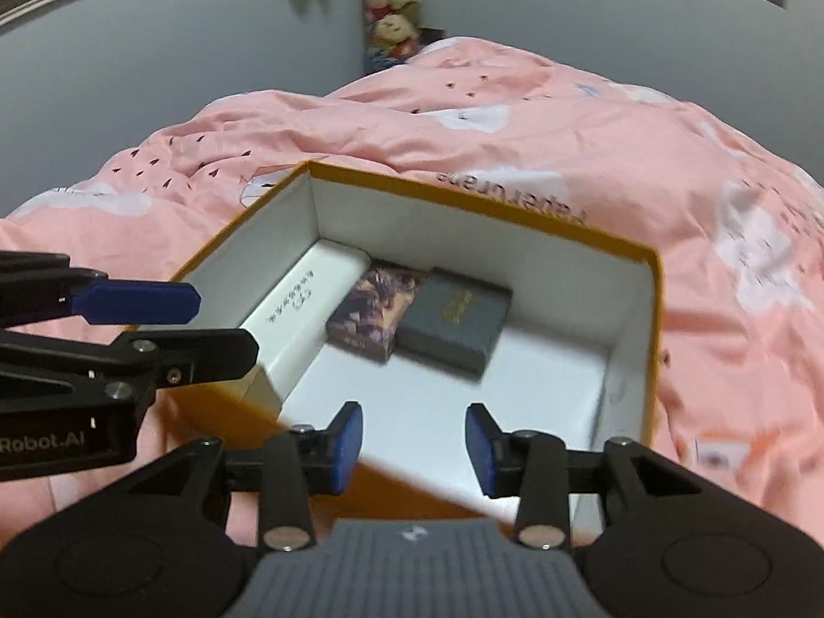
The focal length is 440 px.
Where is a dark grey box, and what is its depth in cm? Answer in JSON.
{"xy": [454, 319], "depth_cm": 33.9}
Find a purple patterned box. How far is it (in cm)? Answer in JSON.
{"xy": [375, 306], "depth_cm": 36.0}
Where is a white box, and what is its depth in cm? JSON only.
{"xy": [296, 301], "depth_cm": 35.4}
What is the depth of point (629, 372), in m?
0.265
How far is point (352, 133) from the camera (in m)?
0.496
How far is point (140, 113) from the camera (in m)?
1.036
